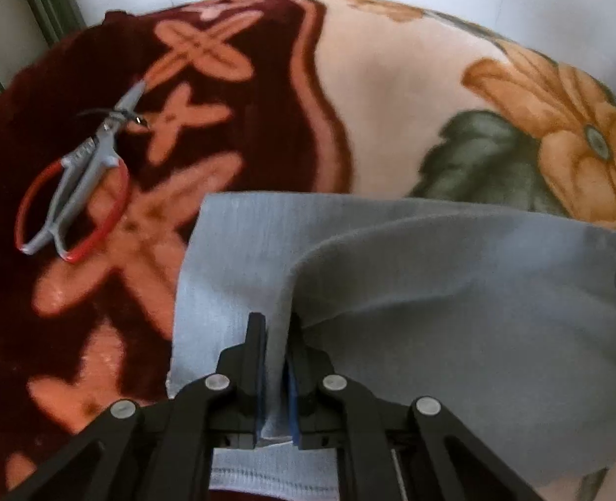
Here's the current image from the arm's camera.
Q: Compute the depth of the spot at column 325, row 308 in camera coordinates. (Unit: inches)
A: The depth is 5.1 inches.
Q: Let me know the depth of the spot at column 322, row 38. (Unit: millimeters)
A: Approximately 280 millimeters.
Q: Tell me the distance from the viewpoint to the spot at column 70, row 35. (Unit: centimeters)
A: Looks like 27.0 centimeters.
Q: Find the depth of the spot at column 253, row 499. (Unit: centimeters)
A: Estimated at 10.7 centimeters.
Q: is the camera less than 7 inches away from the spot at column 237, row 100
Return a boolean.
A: false
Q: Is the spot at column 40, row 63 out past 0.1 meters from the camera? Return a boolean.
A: true
